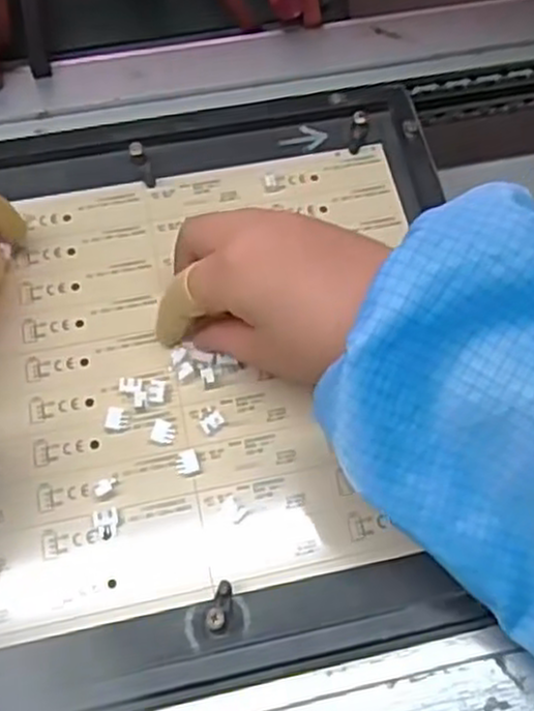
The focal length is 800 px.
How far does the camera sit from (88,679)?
33.8cm

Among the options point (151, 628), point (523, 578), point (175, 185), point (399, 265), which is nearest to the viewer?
point (399, 265)

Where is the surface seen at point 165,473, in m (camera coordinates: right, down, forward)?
(-0.045, 0.052, 0.364)

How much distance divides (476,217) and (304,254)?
2.71 inches

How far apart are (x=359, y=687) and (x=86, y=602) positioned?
11.7cm

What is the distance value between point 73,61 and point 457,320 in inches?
10.84

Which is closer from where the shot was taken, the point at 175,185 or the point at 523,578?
the point at 523,578

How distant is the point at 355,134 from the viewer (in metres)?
0.42

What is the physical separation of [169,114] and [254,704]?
0.28m

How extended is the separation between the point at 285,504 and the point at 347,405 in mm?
98

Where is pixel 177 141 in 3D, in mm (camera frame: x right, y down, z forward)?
(-47, -112, 416)

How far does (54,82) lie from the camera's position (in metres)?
0.43

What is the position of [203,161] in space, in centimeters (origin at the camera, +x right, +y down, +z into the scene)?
(-3.4, -10.2, 41.9)

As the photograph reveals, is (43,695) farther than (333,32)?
No

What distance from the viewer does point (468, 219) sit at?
10.89 inches

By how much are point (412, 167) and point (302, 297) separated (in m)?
0.15

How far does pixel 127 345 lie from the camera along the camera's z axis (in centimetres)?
38.5

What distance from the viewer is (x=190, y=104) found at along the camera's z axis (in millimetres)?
422

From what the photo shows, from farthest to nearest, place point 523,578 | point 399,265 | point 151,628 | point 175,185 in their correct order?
point 175,185
point 151,628
point 523,578
point 399,265

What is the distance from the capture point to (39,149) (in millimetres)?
412

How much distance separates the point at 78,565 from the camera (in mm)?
351

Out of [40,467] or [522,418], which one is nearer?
[522,418]

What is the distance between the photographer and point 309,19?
1.461ft
